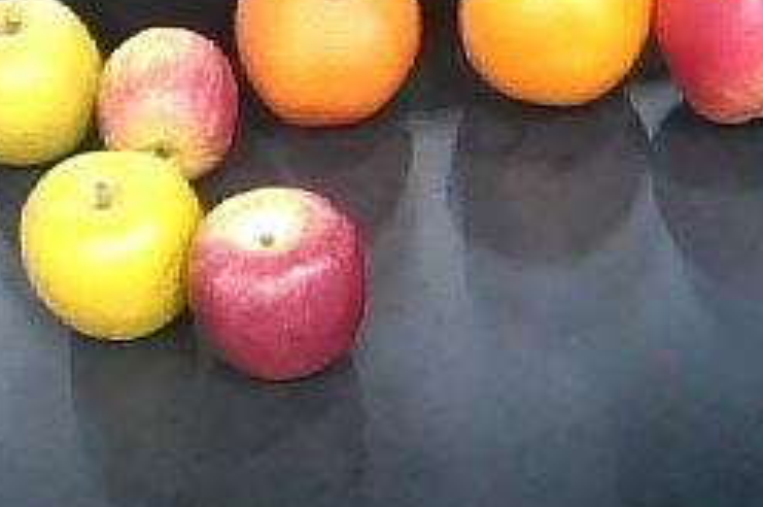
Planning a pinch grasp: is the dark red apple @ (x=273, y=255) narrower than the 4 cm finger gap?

No.

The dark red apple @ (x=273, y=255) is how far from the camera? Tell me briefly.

Roughly 61.1 cm from the viewpoint.

